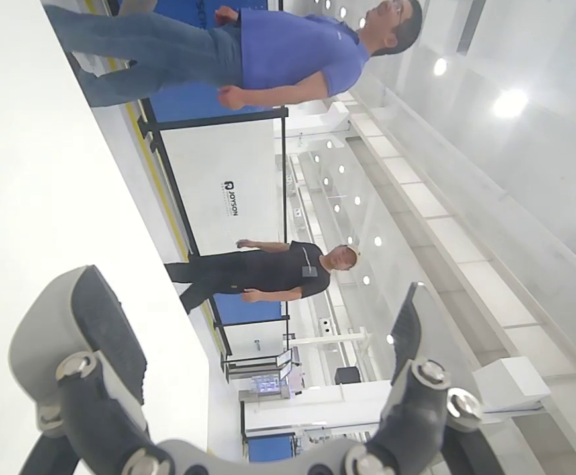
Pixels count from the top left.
Q: Tell me how far it is between the point at 77,120 and the point at 567,18. (Unit: cm) Say it as you would aloud.
A: Four hundred six centimetres.
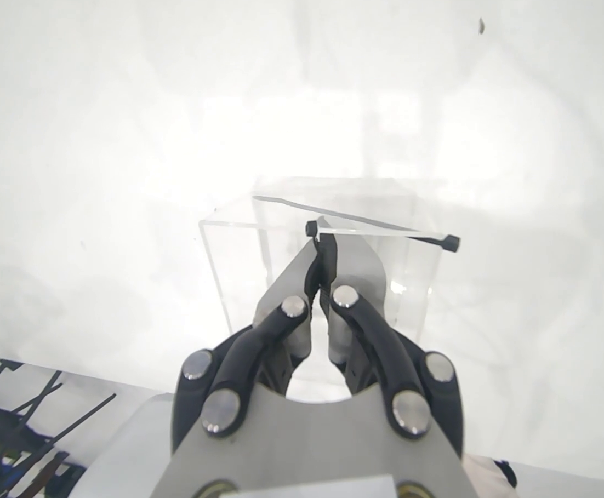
Q: Tell me how far it is between the point at 530,441 and the point at 491,242. (Unit: cm) Say it as you would aloud.
A: Eighteen centimetres.
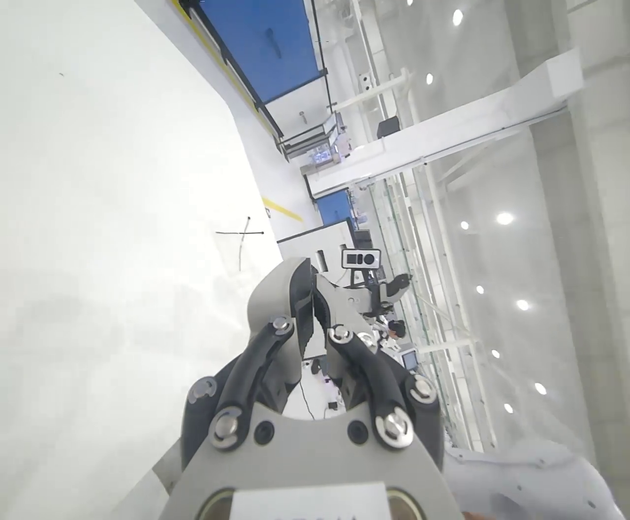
Q: Tell me how far it is between the point at 524,426 and the table at pixel 241,235. (Unit: cm) Say it as you would aloud.
A: Five hundred fifty-nine centimetres.
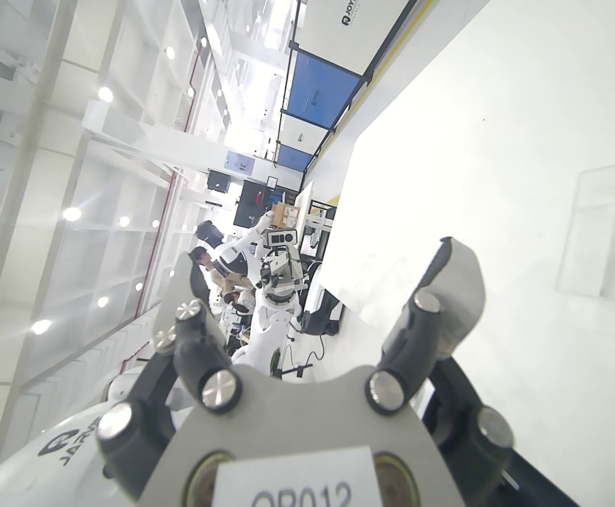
Q: Tell me how far it is between the point at 408,13 and the point at 281,64. (Unit: cm) Say it as you would aloud.
A: Four hundred seventeen centimetres.
